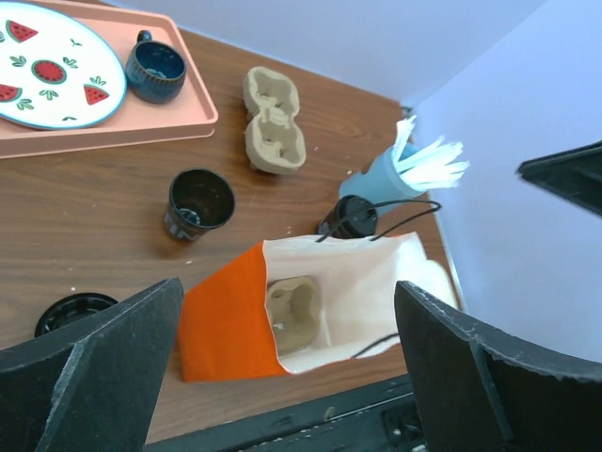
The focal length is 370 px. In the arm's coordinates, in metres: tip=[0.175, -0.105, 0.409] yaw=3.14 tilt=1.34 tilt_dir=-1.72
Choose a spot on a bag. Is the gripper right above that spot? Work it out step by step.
Bag: at (331, 308)
Going straight down, the gripper lands at: (131, 369)
Error right in the picture ≈ 0.260 m
Error up in the picture ≈ 0.096 m
Picture right, in the arm's axes = (cos(yaw), sin(yaw)) = (cos(3.14), sin(3.14)) = (-1.000, 0.002)
Picture up, in the arm's axes = (-sin(yaw), cos(yaw)) = (-0.002, -1.000)
Move = error right × picture right + error up × picture up = 0.260 × (-1.000, 0.002) + 0.096 × (-0.002, -1.000) = (-0.260, -0.095) m
New position = tip + move = (0.175, -0.105) + (-0.260, -0.095) = (-0.085, -0.200) m
Distance to move = √((-0.260)² + (-0.095)²) = 0.277 m
Lined up (within 0.02 m)? 0.277 ≥ 0.02, so no
